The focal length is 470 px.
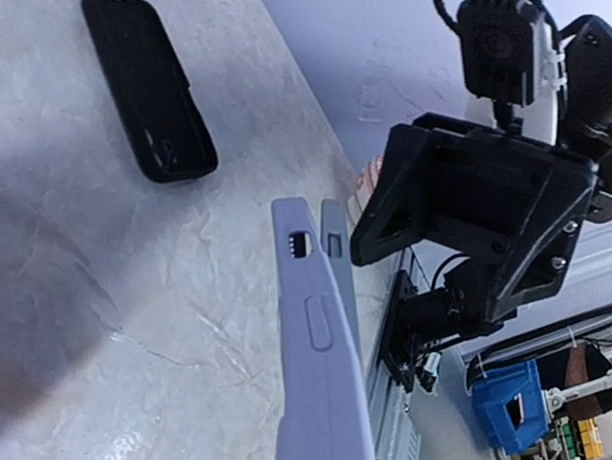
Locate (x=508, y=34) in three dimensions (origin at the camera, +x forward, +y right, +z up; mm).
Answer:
(171, 83, 82)

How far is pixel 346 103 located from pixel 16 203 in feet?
1.90

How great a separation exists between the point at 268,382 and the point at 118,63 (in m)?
0.23

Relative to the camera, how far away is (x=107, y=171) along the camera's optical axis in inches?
9.87

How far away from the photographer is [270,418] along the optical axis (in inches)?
11.55

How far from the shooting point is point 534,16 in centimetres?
16.3

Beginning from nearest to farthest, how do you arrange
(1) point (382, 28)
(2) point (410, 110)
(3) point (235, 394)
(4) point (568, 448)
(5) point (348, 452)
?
(5) point (348, 452) < (3) point (235, 394) < (1) point (382, 28) < (2) point (410, 110) < (4) point (568, 448)

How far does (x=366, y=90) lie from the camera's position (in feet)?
2.27

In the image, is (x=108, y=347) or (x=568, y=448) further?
(x=568, y=448)

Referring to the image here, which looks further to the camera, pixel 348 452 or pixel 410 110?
pixel 410 110

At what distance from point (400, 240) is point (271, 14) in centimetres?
56.2

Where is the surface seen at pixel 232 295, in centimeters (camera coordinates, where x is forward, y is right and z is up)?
(31.2, -4.9, -4.4)

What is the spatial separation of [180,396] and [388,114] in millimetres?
566

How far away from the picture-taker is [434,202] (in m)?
0.24

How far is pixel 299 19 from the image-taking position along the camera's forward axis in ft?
2.18

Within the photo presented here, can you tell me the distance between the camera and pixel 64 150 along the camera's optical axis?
22.7 cm

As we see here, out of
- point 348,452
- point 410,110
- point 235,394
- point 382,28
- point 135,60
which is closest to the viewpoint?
point 348,452

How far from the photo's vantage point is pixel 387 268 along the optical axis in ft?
2.04

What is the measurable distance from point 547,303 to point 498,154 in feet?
2.09

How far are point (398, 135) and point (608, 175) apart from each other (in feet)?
0.51

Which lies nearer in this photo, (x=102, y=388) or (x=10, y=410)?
(x=10, y=410)

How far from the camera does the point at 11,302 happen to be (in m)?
0.17

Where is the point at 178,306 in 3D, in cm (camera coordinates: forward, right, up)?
(26.2, -7.4, -4.3)
